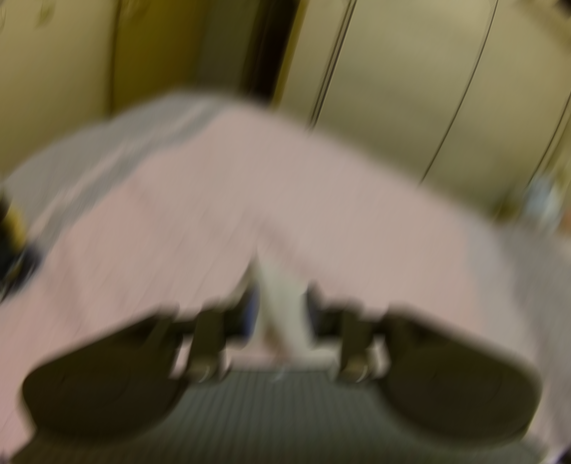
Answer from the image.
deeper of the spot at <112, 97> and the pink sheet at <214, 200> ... The spot at <112, 97>.
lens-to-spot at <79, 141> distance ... 21.0 in.
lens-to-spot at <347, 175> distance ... 29.5 in.
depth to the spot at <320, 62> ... 60.7 in.
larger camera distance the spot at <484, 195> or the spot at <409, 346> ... The spot at <484, 195>.
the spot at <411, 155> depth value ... 64.8 in.
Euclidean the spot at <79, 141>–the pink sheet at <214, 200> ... 18.4 in.
